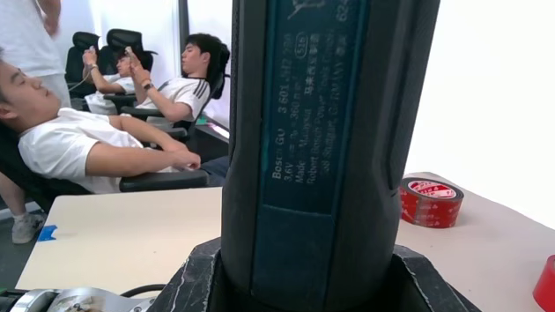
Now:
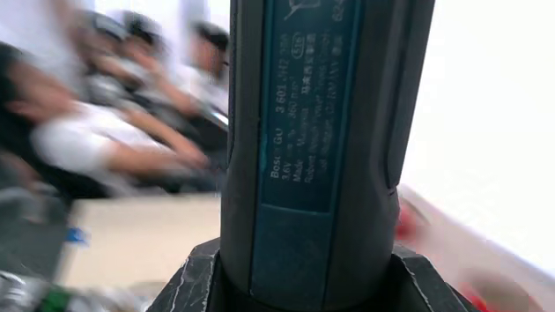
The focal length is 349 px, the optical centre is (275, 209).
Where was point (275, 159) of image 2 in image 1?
moved
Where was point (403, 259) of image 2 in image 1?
on the gripper
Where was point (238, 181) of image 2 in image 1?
on the gripper
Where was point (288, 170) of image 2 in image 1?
moved
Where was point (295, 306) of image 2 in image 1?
on the gripper
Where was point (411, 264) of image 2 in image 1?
on the gripper
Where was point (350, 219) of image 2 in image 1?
on the gripper
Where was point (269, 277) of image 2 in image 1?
on the gripper
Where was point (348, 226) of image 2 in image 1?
on the gripper
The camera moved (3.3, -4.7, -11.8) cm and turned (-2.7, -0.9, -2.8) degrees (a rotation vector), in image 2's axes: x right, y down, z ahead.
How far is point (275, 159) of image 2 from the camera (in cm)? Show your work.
Same point in image 1: it moved, so can't triangulate
Depth ~ 6.0 cm
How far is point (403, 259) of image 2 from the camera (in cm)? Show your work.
Same point in image 1: it moves with the camera, so can't triangulate
Depth ~ 7.4 cm
